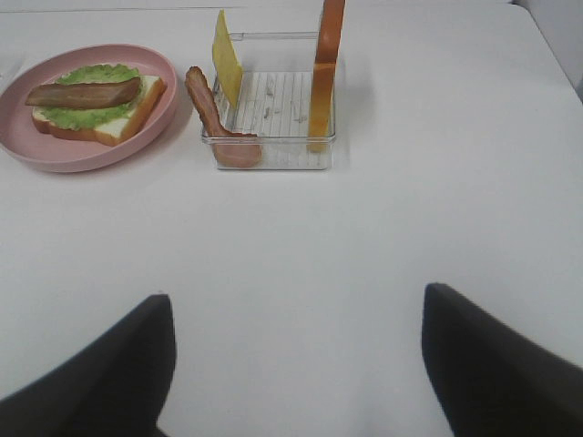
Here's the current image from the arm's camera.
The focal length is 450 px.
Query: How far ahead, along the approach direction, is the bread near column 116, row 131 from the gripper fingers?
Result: The forward offset of the bread near column 116, row 131 from the gripper's fingertips along the gripper's pointing direction is 38.0 cm.
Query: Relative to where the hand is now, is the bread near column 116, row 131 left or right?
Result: To grasp the bread near column 116, row 131, the jaws have to slide left.
